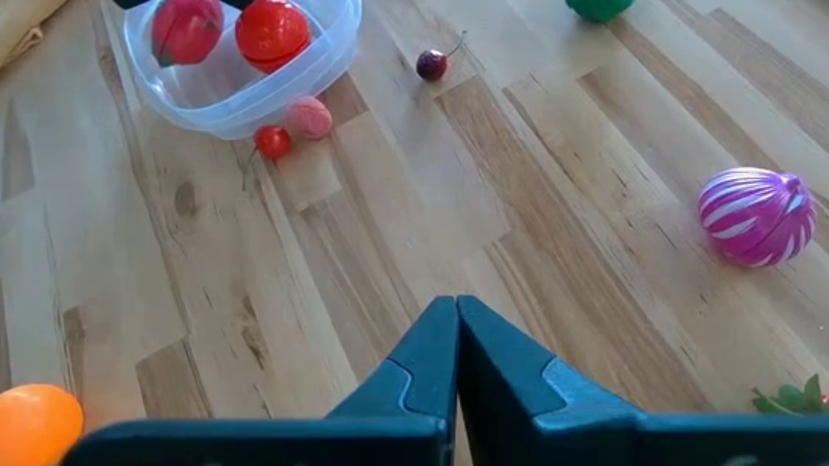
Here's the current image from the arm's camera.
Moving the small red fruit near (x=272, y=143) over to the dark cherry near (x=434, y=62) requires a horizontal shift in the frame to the right.
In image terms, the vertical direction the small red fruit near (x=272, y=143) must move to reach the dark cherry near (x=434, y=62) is up.
